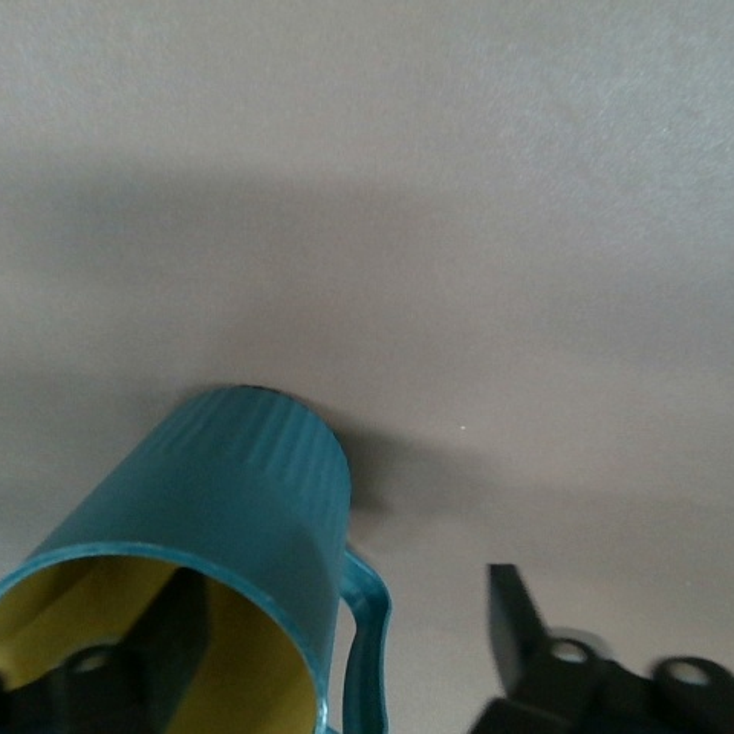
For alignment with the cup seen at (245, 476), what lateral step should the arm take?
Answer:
The lateral shift required before the jaws line up with the cup seen at (245, 476) is 2.4cm left.
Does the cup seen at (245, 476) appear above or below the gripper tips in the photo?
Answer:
The cup seen at (245, 476) appears above the gripper tips in the photo.
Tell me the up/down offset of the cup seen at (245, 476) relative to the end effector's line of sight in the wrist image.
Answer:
The vertical component of the cup seen at (245, 476)'s offset from the gripper axis, in the wrist image, is 3.5cm up.
